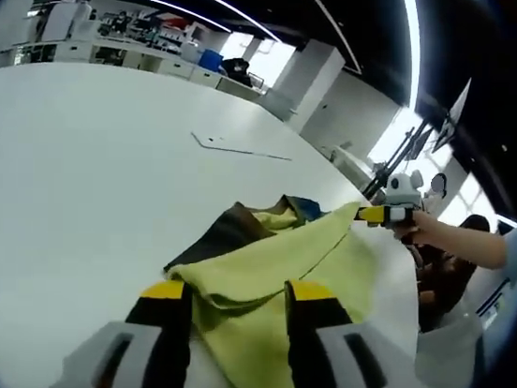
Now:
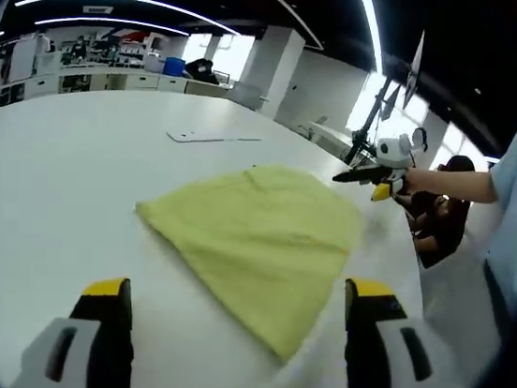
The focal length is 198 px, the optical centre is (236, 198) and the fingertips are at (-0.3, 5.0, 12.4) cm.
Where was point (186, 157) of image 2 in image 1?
[209, 170]
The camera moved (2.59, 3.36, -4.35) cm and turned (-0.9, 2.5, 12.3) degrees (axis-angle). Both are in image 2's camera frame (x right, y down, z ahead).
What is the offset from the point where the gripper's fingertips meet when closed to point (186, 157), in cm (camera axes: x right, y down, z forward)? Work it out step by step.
Same point in image 1: (209, 170)
Lens distortion: small
Corrected for the turn = (209, 170) rotated by (0.9, -2.5, -12.3) degrees = (194, 174)
Shift in y = 174 - 157 = 17 px
Pixels from centre = 174 - 198 = -24 px
Depth = (focal length · move down - pixels from centre · move ahead) / shift = (198 · 3.36 - (-24) · (-4.35)) / 17 = (665.28 - 104.4) / 17 = 560.88 / 17 = 33.0 cm
Right of the camera ≈ -8.6 cm
Down from the camera ≈ -7.0 cm
From the fingertips = (right, down, depth) - fingertips = (-8.6, -7.0, 33.0) - (-0.3, 5.0, 12.4) = (-8.3, -12.0, 20.6) cm
If I closed now, would that point be between the fingertips? no
